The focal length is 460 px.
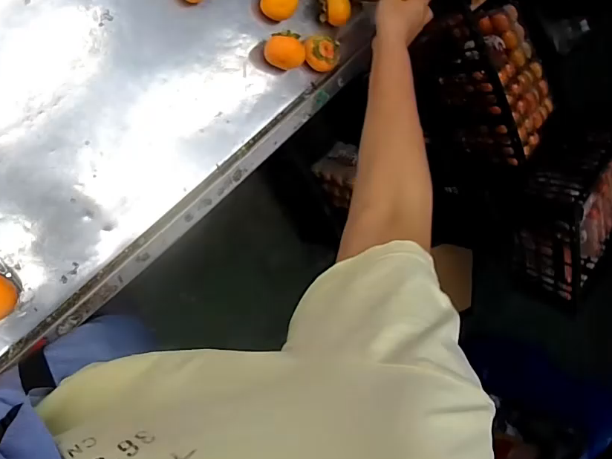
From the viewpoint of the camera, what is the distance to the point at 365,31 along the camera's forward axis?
1.969 ft

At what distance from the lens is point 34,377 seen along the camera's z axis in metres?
0.353

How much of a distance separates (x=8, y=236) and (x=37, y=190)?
0.197 feet

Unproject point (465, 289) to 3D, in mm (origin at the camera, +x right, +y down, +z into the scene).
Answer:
(617, 219, 1647)

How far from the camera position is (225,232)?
4.524 ft

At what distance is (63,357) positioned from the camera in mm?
385

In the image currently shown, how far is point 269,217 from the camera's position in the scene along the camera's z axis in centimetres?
148.5

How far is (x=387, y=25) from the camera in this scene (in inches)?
19.11

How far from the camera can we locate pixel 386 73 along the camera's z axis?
466mm

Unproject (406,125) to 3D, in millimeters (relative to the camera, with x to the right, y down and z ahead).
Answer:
(103, -97, 435)

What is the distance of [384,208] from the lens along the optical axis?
38.9 cm

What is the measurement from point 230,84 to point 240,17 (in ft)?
0.290

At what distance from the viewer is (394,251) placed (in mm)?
321

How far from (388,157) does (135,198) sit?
267 mm

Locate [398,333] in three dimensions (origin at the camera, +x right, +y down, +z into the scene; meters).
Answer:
(0.055, 0.058, 0.254)
